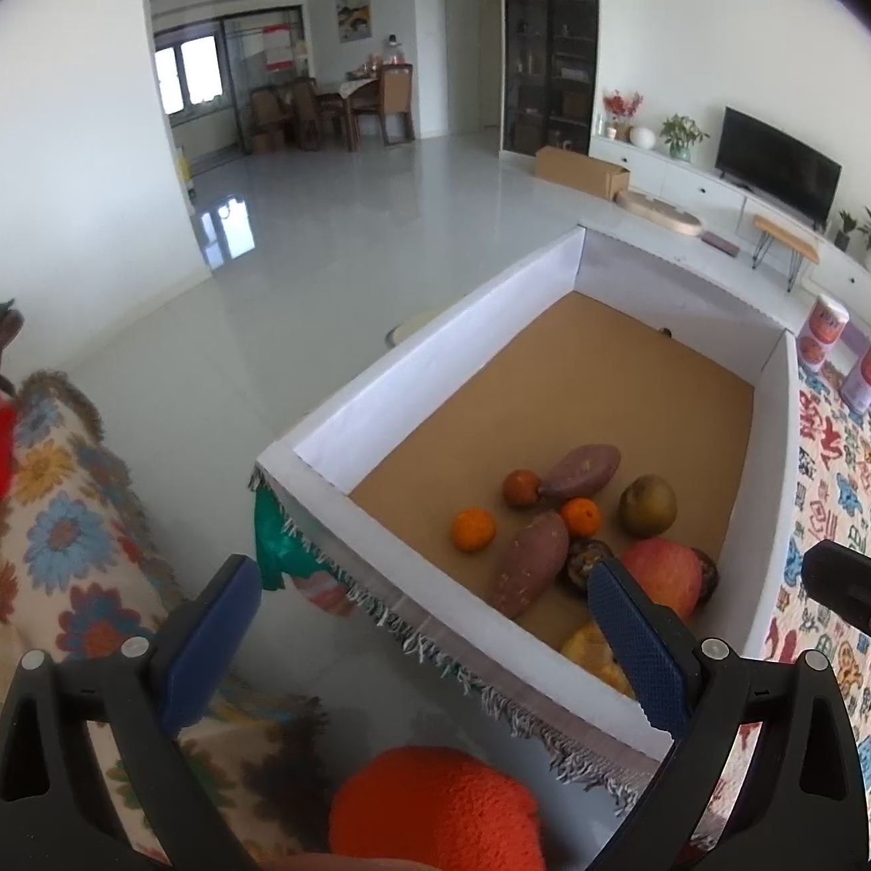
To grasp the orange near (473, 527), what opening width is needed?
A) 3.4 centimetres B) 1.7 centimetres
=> A)
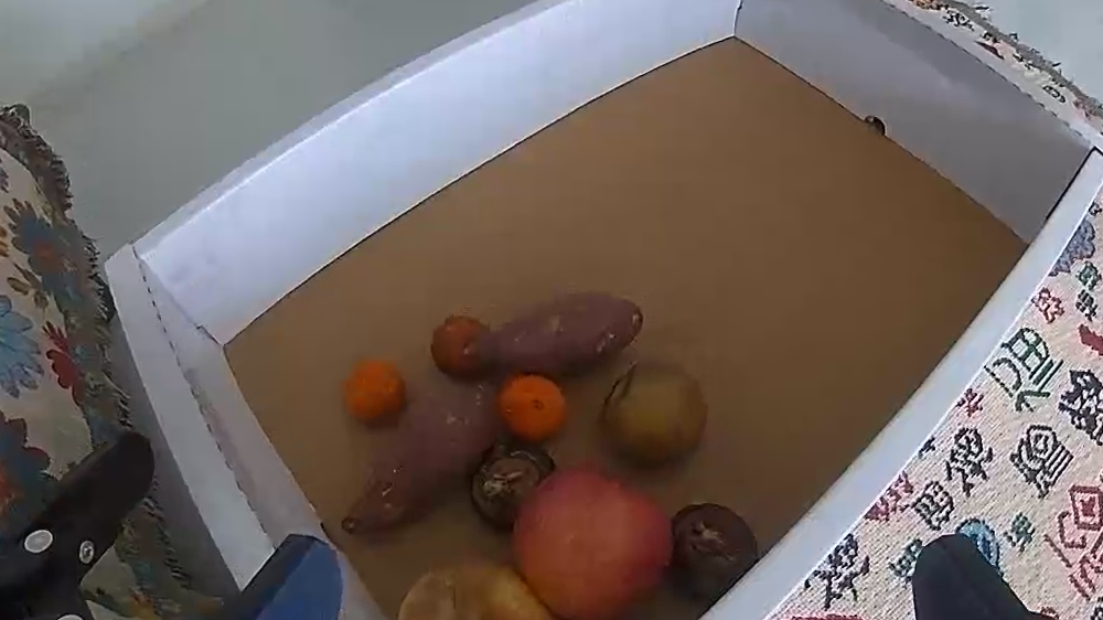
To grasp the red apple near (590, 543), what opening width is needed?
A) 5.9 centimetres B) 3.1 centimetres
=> A)
